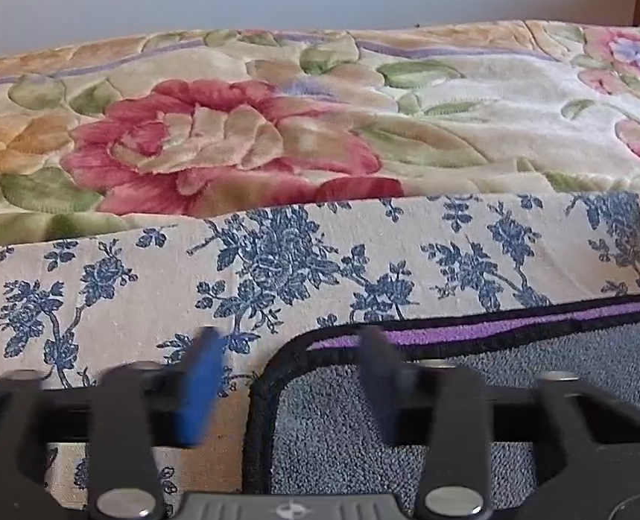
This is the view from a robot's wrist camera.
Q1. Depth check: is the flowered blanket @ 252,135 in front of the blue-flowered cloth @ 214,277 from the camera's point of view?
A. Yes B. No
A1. B. No

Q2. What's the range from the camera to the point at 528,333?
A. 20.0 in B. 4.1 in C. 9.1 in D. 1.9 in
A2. C. 9.1 in

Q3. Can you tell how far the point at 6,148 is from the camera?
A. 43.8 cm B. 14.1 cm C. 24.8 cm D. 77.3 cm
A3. A. 43.8 cm

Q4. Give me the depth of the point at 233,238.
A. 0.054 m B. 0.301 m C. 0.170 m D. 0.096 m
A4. B. 0.301 m

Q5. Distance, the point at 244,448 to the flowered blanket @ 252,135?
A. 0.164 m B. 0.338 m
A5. B. 0.338 m

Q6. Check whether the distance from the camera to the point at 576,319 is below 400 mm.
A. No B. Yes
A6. B. Yes

